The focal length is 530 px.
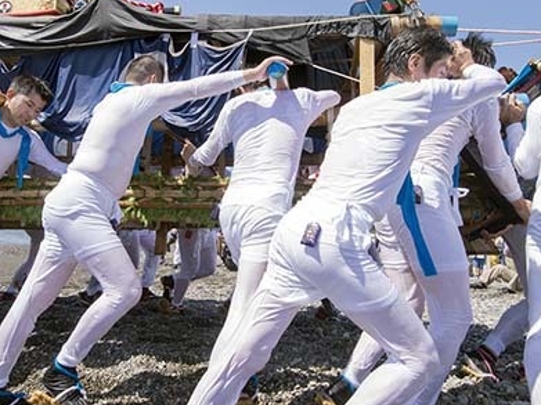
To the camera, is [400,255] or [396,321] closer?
[396,321]

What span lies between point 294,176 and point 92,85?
4.28m

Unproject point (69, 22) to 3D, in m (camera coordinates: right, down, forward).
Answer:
(-2.51, -2.25, 6.34)

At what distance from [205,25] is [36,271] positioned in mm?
4102

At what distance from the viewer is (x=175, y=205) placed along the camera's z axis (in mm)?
4710

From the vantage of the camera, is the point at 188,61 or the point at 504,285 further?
the point at 504,285

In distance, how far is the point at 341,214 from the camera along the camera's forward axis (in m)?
2.23

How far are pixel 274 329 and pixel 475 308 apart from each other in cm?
572

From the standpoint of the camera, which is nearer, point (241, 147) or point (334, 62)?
point (241, 147)

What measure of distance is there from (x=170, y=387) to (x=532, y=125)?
2808mm

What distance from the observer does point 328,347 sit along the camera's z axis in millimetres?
4969

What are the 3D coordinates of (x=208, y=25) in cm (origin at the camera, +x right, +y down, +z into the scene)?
(-77, -217, 632)

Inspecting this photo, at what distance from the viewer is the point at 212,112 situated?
6.37 meters

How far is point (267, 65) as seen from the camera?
10.0 ft

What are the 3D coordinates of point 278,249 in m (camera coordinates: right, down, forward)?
(0.03, 0.19, 2.30)

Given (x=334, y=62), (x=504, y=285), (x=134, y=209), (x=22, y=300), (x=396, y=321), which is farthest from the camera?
(x=504, y=285)

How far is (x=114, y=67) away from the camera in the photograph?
6415 millimetres

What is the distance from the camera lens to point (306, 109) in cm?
327

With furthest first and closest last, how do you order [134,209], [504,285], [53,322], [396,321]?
[504,285] > [53,322] > [134,209] > [396,321]

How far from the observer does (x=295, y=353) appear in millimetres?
4623

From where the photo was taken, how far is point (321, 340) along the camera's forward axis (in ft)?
17.1

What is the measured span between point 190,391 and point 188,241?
8.51 ft

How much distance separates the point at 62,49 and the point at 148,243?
2755mm
